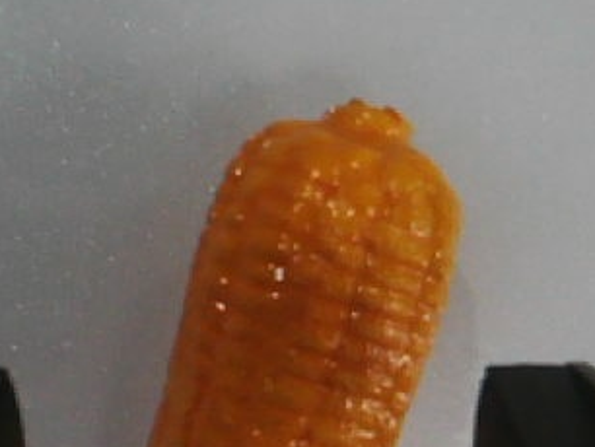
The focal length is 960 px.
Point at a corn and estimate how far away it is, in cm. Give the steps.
Pixel: (323, 263)
Edge pixels: (169, 370), (398, 434)
Size in pixels = sqrt((398 - 169)^2 + (434 - 370)^2) = 238 px
Actual size: about 3.8 cm
Depth = focal length * actual size / size in pixels = 960 * 3.8 / 238 = 15.3 cm
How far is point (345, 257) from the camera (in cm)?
14.7
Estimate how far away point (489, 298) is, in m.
0.192
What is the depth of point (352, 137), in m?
0.158
